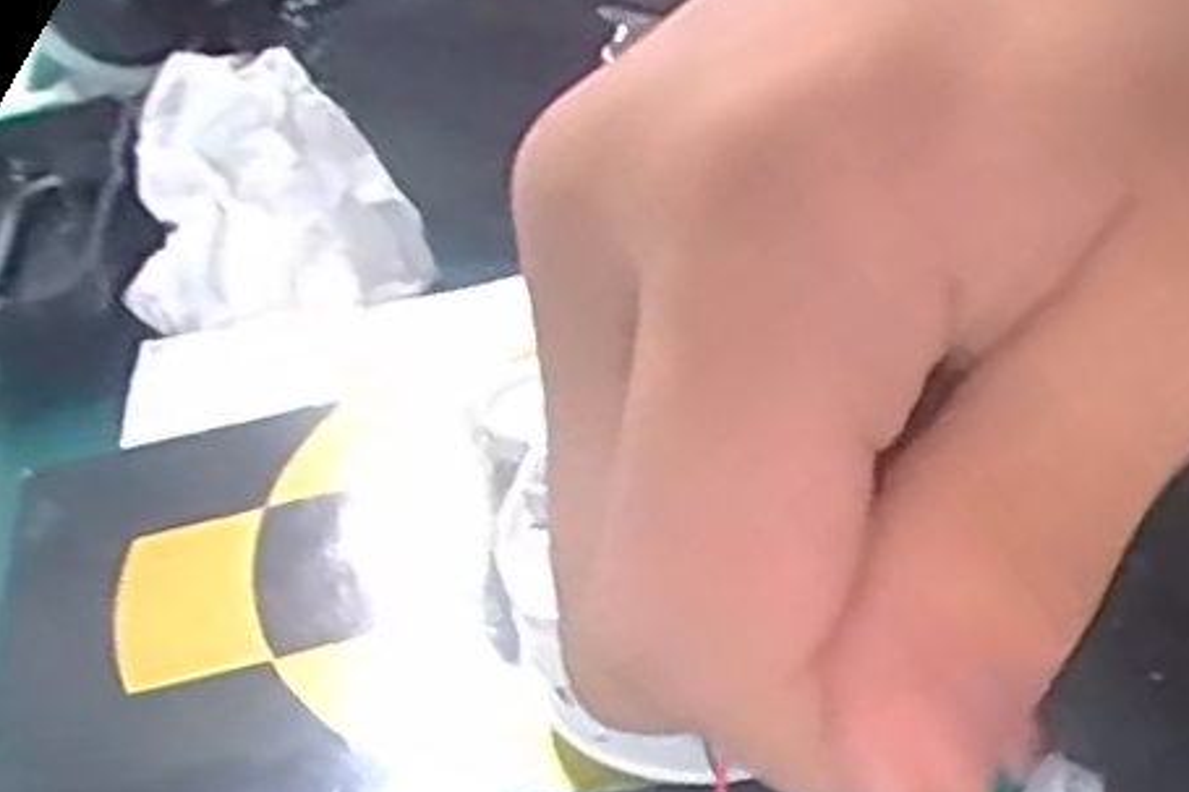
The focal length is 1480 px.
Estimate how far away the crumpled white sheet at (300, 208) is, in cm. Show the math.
Endpoints: (134, 276), (437, 276)
Physical size ≈ 7.5 cm
Apparent size = 437 − 134 = 303 px
Depth = focal length × physical size ÷ apparent size = 1480 × 7.5 ÷ 303 = 36.6 cm
